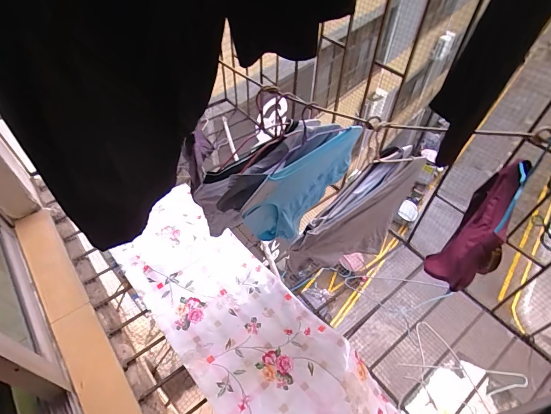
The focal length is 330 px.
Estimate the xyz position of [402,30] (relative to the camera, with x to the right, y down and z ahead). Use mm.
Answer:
(311, -430, 809)

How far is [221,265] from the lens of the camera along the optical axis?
111.8 centimetres

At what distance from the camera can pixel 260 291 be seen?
41.71 inches

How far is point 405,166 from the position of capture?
79.7 cm

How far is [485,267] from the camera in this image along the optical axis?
0.57 m

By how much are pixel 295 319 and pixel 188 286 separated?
0.35 metres

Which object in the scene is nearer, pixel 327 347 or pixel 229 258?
pixel 327 347

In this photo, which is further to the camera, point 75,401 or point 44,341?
point 44,341

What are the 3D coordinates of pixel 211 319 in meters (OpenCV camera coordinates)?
(-0.193, 0.336, 0.992)

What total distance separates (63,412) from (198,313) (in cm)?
39.6

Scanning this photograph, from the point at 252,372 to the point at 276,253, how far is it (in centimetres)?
38.1

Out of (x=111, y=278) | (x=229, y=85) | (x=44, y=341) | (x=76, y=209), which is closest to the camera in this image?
(x=76, y=209)

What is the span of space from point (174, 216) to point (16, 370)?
64.0 cm

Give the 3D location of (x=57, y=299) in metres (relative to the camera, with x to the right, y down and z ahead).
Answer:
(-0.682, 0.289, 1.042)

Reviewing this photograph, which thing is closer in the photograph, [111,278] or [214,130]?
[111,278]

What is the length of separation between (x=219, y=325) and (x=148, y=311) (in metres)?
0.23

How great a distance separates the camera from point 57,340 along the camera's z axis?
96.2 cm

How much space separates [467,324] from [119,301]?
3.521 ft

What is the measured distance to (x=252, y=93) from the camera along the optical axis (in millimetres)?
1346

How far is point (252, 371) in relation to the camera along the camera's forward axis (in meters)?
0.90

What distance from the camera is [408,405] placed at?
879mm

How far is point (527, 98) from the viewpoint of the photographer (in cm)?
69.3

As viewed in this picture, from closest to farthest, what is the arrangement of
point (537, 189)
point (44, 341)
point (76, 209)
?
point (76, 209) < point (537, 189) < point (44, 341)
